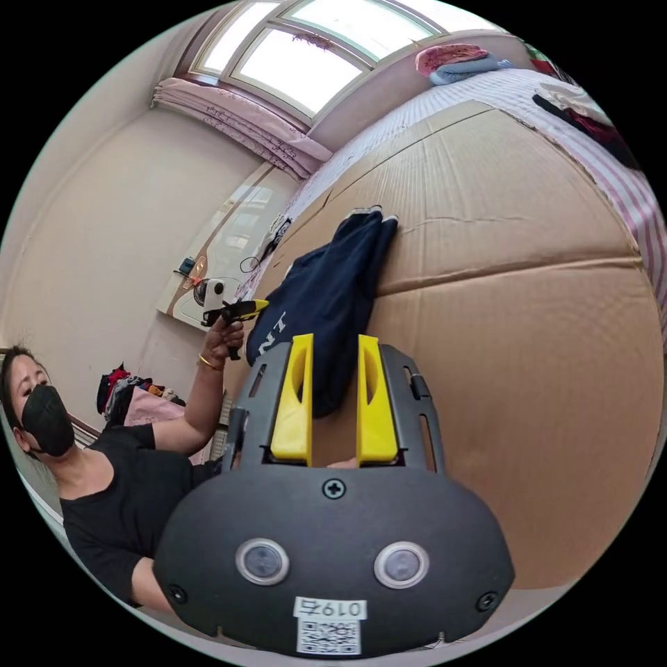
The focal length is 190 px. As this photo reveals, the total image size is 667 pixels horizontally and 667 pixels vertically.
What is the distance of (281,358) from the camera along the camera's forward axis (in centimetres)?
9.5

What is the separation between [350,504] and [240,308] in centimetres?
39.2

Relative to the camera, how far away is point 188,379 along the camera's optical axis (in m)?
1.172

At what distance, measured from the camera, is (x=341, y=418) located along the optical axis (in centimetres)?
18.6

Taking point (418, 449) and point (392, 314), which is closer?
point (418, 449)

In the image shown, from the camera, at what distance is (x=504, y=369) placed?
3.84 inches

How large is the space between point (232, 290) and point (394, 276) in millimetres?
1374

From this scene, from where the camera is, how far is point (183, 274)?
1.112 m

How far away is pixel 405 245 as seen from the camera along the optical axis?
0.688ft

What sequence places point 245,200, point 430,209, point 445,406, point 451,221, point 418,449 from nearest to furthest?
point 418,449 < point 445,406 < point 451,221 < point 430,209 < point 245,200

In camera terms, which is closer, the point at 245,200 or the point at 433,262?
the point at 433,262

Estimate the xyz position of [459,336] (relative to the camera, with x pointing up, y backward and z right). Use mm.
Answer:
(2, -131, 97)

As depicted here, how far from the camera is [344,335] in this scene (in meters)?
0.204

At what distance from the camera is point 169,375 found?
1.095 meters

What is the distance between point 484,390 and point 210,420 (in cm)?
52.5

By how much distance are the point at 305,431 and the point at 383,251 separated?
223mm

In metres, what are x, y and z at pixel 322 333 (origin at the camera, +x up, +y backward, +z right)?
(0.006, -0.205, -0.011)

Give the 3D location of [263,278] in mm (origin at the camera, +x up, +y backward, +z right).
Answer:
(276, -826, -316)

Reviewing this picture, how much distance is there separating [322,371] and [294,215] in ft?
4.018

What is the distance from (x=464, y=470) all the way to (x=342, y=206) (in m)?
0.564

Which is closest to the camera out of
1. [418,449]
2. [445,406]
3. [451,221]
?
[418,449]

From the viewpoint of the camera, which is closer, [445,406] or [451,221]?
[445,406]

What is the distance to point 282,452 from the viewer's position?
59 millimetres
